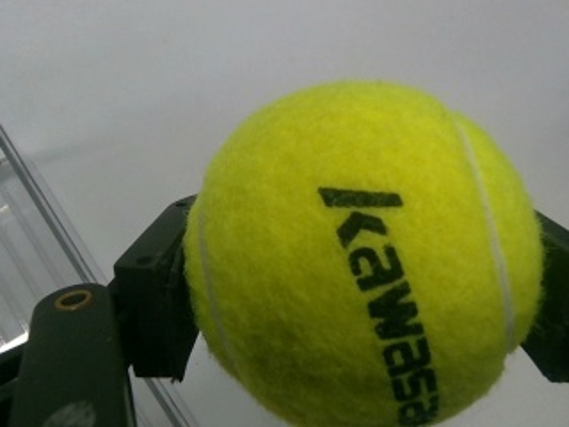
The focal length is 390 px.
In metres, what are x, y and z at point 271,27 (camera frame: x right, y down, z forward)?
(-0.009, -0.131, 0.271)

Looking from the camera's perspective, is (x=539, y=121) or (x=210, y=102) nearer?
(x=210, y=102)

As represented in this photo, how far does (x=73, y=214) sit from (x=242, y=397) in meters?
0.13

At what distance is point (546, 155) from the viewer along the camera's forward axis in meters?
0.29

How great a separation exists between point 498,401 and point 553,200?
0.15m

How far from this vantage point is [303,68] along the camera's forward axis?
26.6 cm

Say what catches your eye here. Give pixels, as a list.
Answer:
- ball (363, 258)

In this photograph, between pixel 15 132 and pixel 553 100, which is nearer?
pixel 15 132

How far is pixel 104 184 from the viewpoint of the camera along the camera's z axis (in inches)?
8.45

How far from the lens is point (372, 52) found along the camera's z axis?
11.18 inches

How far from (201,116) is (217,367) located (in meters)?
0.14

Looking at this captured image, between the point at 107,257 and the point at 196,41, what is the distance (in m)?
0.15

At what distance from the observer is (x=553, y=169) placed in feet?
0.94

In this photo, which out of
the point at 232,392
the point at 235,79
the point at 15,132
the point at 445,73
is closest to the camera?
the point at 232,392

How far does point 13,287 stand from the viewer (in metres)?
0.19

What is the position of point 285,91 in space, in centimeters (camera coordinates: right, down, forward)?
(0.1, -8.1, 25.7)

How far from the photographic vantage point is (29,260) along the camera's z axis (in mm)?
194

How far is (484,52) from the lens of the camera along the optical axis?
1.020 feet
